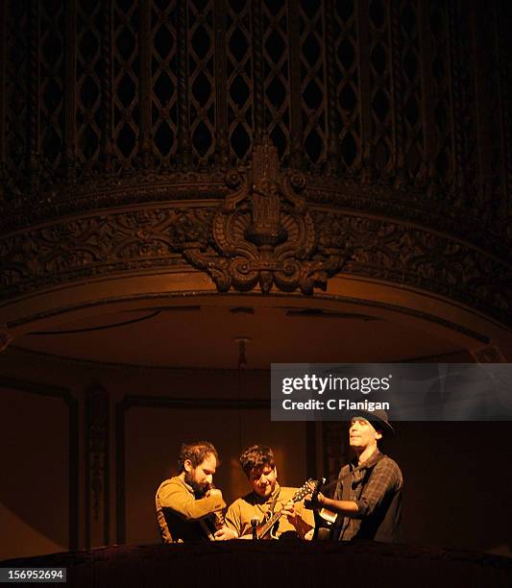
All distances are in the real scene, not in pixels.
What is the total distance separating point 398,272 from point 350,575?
5.65 meters

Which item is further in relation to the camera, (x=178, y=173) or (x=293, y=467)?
(x=293, y=467)

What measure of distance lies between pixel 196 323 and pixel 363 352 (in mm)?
1875

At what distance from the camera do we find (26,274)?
12971 mm

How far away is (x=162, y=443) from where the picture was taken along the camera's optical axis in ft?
55.6

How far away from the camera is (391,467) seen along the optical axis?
36.9 feet

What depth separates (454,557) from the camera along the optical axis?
783cm

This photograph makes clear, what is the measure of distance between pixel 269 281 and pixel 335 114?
3.66 ft

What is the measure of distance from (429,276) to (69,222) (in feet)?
6.36

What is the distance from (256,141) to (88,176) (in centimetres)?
89

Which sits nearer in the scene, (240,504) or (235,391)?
(240,504)

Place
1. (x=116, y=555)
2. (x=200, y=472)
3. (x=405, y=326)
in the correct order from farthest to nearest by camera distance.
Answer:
1. (x=405, y=326)
2. (x=200, y=472)
3. (x=116, y=555)

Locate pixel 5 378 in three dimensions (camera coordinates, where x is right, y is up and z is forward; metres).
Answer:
(-1.59, -0.53, 15.97)

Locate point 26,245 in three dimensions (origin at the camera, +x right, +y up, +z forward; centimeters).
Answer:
(-119, 25, 1308)

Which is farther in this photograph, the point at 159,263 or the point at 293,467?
the point at 293,467

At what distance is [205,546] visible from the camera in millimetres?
7971

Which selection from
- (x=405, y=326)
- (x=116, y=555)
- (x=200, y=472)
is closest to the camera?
(x=116, y=555)

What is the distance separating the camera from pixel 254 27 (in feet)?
44.1

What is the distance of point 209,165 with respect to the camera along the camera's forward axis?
13.1m

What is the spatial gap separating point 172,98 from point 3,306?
4.69ft

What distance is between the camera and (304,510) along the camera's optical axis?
12550 mm

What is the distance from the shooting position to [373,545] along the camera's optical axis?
8.00 m

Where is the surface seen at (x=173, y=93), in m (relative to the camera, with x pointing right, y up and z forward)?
(-0.44, 1.06, 13.35)
